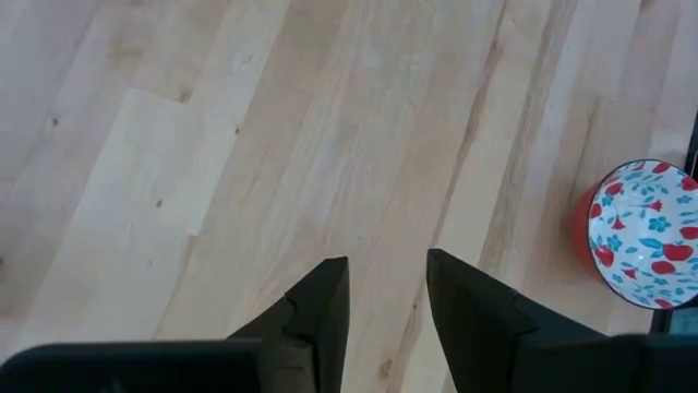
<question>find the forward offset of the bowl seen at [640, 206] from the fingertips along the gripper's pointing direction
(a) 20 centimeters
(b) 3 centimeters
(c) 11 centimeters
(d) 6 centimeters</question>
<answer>a</answer>
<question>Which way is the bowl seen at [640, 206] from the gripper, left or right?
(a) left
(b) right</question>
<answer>b</answer>
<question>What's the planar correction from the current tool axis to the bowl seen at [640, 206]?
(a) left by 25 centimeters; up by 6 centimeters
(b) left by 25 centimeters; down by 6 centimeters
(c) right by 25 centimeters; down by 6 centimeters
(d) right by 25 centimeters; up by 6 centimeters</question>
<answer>c</answer>
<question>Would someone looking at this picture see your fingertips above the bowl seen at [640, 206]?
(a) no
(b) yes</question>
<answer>a</answer>
